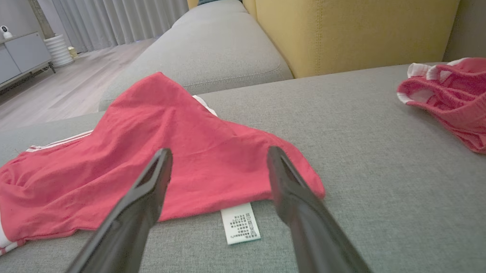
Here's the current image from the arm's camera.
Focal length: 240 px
[request] In the real world, how wide is the white care label, in centimeters?
[reply] around 2.5 cm
[request] Depth-wise, the garment at (467, 90) or the white care label: which comes first?
[reply] the white care label
